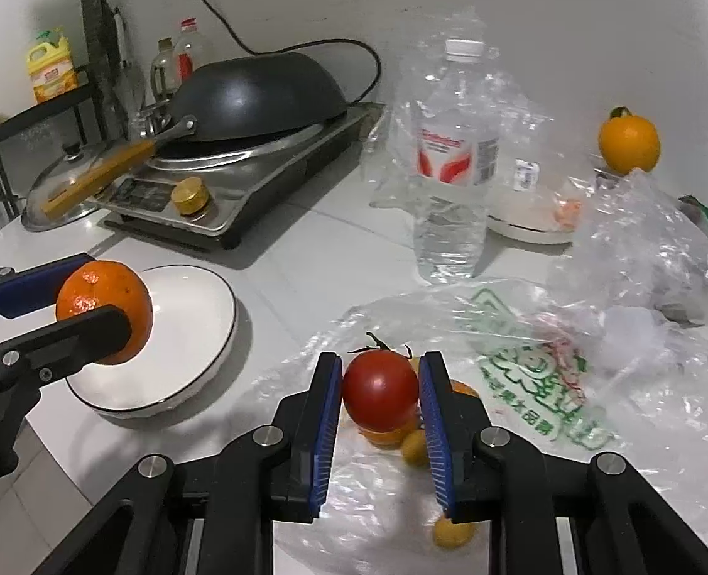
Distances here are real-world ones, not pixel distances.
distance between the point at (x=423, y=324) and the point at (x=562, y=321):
107 millimetres
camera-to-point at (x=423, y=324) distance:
299 millimetres
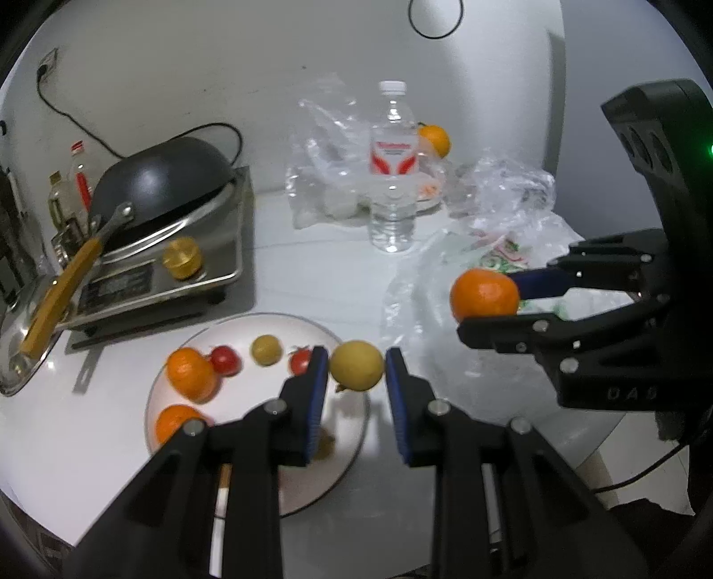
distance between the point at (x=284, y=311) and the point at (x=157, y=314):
161 millimetres
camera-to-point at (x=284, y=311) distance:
286 millimetres
